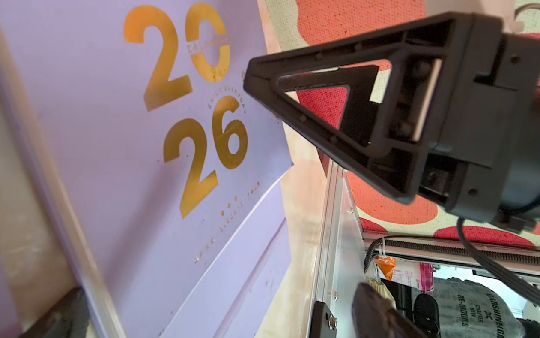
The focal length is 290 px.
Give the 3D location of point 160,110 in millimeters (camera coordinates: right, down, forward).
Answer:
(-46, -23, 114)

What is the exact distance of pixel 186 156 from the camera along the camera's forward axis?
0.131m

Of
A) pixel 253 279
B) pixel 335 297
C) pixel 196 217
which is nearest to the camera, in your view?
pixel 196 217

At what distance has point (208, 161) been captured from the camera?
14.7 centimetres

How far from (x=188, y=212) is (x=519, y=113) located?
0.128 m

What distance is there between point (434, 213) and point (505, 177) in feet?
1.571

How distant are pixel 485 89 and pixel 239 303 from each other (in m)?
0.161

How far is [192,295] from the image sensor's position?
5.78 inches

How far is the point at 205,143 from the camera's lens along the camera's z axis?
0.144 m

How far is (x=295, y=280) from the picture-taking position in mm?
286

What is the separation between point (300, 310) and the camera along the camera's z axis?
297 millimetres

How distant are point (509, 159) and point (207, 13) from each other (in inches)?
5.41

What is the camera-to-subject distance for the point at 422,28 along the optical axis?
112 mm

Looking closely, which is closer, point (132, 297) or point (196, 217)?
point (132, 297)

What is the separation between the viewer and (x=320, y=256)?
35.7 centimetres

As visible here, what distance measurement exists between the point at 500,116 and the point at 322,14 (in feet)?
0.800

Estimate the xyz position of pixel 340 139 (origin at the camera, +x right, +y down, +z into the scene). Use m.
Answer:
(0.027, -0.012, 0.125)

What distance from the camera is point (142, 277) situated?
0.370ft

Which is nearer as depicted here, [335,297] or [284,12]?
[284,12]

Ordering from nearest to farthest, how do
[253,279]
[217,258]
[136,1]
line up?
[136,1] < [217,258] < [253,279]

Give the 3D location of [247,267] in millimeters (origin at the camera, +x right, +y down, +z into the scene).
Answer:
(-17, 61, 201)

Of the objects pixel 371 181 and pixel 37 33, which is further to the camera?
pixel 371 181

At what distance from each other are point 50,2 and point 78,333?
0.093 m
